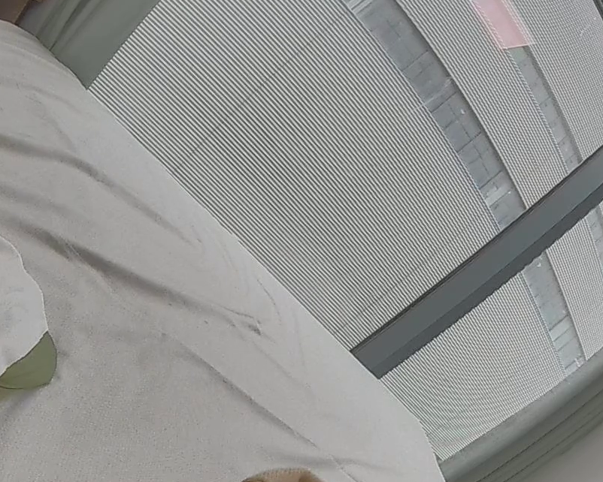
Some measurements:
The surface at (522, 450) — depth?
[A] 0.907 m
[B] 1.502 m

B

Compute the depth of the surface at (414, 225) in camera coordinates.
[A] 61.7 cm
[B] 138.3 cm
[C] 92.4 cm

B

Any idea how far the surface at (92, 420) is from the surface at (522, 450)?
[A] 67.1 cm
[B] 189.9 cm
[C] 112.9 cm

B

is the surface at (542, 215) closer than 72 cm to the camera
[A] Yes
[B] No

B

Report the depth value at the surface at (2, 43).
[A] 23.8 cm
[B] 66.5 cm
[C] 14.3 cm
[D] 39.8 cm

B

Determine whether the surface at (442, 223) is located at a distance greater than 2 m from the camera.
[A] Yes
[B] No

B

